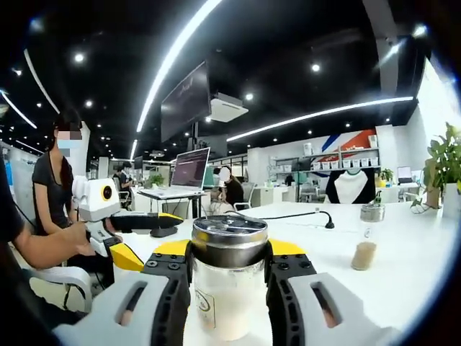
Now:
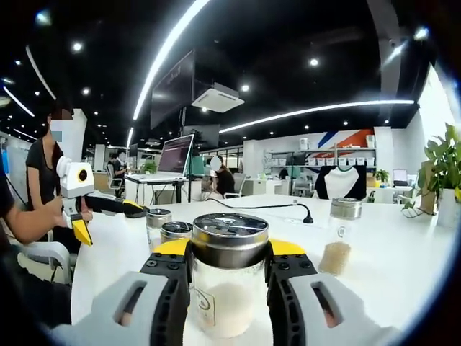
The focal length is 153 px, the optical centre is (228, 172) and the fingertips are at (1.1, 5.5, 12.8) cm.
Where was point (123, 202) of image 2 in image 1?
[158, 216]
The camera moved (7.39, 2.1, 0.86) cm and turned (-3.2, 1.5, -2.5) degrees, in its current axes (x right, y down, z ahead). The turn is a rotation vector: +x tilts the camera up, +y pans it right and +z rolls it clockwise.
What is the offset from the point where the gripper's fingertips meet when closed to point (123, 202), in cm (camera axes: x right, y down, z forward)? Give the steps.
In image 1: (158, 216)
Lens distortion: too large to triangulate
Depth ≈ 25.1 cm
Right of the camera ≈ -21.2 cm
Down from the camera ≈ 5.9 cm
From the fingertips = (right, down, depth) - fingertips = (-21.2, 5.9, 25.1) - (1.1, 5.5, 12.8) = (-22.3, 0.4, 12.3) cm
Between the fingers? no
